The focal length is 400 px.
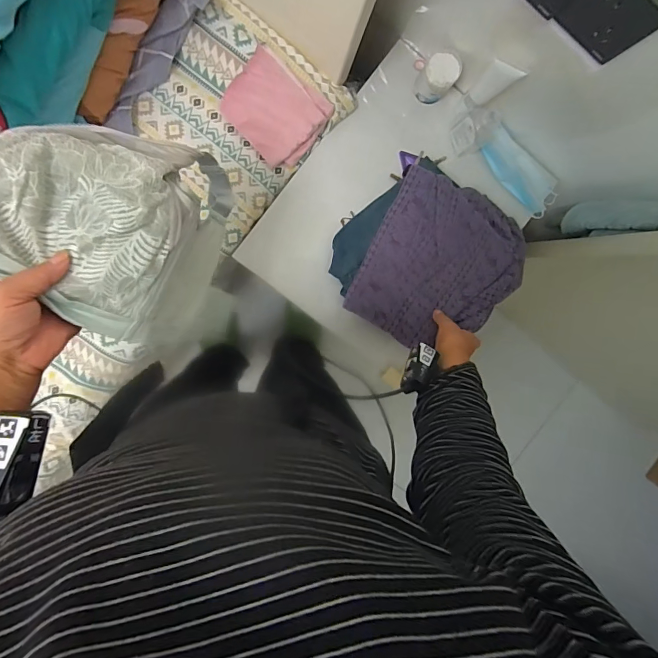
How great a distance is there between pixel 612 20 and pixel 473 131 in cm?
22.2

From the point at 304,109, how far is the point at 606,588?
8.702 feet

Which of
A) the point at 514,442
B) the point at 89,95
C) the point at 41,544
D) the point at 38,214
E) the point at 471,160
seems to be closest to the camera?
the point at 41,544

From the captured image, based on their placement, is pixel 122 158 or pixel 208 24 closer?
pixel 122 158

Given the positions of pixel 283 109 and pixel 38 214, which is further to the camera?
pixel 283 109

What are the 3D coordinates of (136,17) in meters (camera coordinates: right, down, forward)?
(-0.275, -0.447, 0.532)

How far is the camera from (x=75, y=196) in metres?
0.325

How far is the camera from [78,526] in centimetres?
18.6

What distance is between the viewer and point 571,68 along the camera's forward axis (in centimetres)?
48.8

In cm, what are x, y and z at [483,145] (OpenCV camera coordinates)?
(26.5, -32.0, 66.0)

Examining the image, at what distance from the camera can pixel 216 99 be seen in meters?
0.624

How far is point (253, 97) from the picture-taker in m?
0.607

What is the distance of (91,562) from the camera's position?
171 mm

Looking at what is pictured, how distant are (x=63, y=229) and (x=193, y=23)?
470 mm

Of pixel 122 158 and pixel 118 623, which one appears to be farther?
pixel 122 158

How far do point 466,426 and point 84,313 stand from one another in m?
0.377

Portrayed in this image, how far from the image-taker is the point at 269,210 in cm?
67.6

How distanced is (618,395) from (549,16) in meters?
1.429

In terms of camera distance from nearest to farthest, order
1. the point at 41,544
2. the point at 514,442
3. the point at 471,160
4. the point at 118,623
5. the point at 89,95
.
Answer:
the point at 118,623, the point at 41,544, the point at 89,95, the point at 471,160, the point at 514,442

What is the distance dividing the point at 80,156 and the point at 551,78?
58.9cm

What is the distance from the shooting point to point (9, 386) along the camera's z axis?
0.312 metres

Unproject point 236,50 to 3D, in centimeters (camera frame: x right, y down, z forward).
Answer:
(-14.8, -44.7, 59.9)

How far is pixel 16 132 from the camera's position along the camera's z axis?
0.298 m
